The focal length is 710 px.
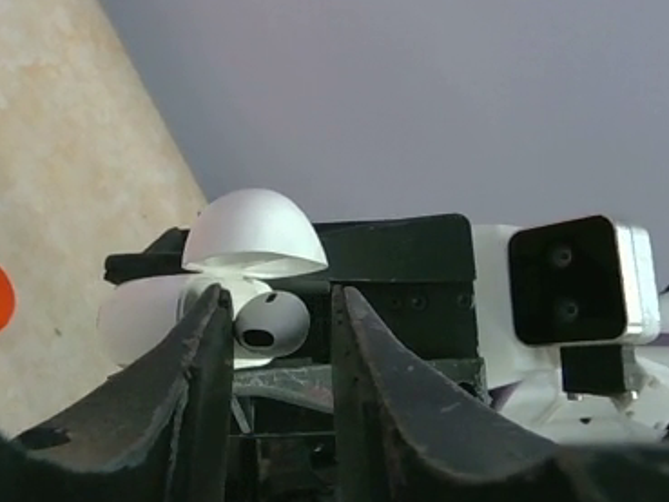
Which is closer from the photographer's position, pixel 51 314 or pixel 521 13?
pixel 51 314

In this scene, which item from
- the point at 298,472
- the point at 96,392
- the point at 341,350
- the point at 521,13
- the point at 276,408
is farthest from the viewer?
the point at 521,13

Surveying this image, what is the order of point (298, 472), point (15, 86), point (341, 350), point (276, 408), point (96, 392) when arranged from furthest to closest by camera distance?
point (15, 86)
point (298, 472)
point (276, 408)
point (341, 350)
point (96, 392)

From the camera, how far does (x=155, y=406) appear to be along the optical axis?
8.4 centimetres

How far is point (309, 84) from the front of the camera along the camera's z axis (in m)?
0.709

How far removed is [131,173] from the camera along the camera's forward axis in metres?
0.617

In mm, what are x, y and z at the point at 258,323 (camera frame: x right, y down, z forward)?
(-17, 16, 156)

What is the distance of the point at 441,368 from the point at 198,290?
0.323ft

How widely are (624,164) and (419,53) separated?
223 millimetres

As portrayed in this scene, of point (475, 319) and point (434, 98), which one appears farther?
point (434, 98)

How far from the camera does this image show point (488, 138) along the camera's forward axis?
703mm

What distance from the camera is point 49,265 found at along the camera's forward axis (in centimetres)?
48.5

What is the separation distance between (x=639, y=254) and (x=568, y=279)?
2.3 cm

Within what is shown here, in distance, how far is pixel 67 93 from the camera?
0.567 m

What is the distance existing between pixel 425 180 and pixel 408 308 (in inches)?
20.01

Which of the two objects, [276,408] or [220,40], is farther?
[220,40]

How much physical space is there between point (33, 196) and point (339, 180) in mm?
339

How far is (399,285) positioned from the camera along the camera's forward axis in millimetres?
237

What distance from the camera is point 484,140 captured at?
27.76 inches

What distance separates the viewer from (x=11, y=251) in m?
0.456

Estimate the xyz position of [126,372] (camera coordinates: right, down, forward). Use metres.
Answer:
(-0.029, 0.017, 0.097)

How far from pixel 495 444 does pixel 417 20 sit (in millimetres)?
640

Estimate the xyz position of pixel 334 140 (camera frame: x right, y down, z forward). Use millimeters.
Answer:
(-1, -114, 729)
